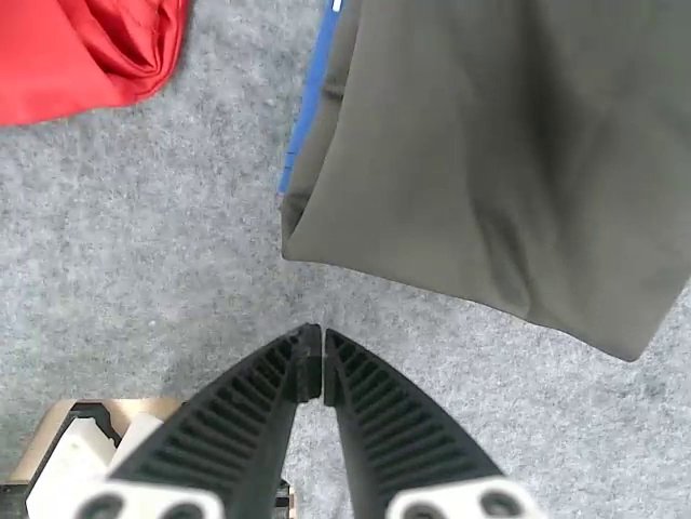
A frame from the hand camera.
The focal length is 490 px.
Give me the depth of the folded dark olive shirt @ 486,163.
about 18.4 centimetres
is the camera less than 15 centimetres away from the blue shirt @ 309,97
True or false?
false
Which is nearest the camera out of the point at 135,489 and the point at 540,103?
the point at 135,489
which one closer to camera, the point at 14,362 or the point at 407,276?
the point at 407,276
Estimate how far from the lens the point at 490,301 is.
about 20.5 centimetres
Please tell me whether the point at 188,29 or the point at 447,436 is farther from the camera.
the point at 188,29
